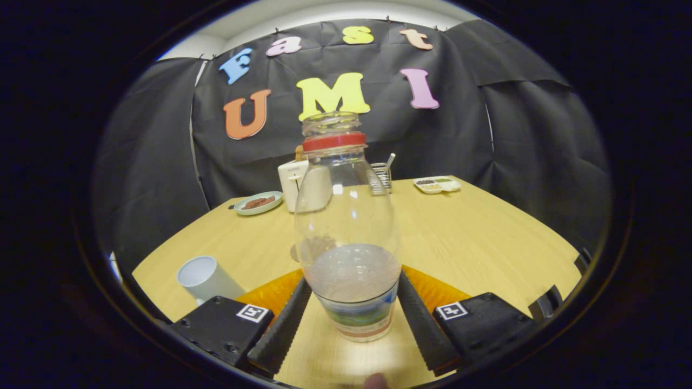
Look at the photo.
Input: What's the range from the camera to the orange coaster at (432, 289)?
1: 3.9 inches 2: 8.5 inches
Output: 1
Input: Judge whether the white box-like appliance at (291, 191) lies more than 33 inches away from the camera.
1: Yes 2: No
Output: 2
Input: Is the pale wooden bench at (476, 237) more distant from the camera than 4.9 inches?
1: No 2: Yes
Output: 2
